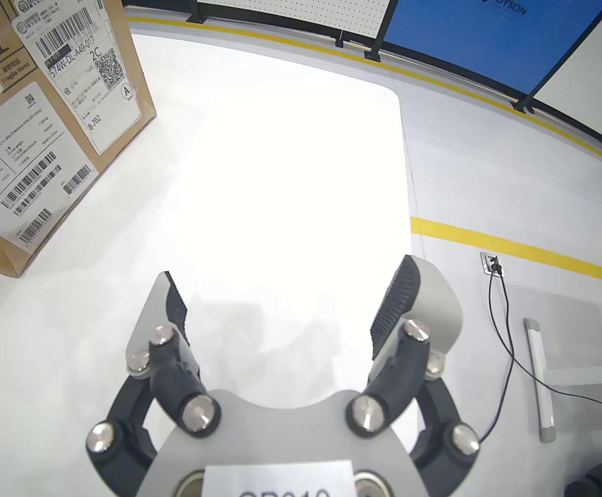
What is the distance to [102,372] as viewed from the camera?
0.162 meters

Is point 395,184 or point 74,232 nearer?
point 74,232

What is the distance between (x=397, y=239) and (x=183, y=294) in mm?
222

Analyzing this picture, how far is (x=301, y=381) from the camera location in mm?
181

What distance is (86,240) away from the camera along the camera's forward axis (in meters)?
0.198

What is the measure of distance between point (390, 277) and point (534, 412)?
1.122 m

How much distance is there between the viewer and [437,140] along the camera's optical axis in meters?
1.495

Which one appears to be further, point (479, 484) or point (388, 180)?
point (479, 484)

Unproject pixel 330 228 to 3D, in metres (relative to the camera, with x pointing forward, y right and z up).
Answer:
(0.243, 0.038, 0.021)

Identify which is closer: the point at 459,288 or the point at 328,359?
the point at 328,359

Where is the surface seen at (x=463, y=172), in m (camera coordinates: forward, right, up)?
(1.376, 1.071, 0.486)

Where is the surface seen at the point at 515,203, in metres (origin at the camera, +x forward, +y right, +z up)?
(1.345, 1.396, 0.299)

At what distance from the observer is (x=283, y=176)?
26.2 cm

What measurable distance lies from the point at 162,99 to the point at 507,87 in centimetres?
297.1

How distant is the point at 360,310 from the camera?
0.691 feet

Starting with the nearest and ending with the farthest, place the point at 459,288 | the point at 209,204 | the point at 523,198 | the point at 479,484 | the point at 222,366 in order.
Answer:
the point at 222,366, the point at 209,204, the point at 479,484, the point at 459,288, the point at 523,198

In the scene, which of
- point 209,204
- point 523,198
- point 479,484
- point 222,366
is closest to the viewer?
point 222,366

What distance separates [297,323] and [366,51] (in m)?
2.467

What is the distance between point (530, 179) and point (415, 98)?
1032mm

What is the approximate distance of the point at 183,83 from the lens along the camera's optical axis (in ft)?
1.007

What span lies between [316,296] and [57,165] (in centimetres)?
25.5

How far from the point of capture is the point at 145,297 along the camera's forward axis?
18.8cm

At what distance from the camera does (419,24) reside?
1.616 m
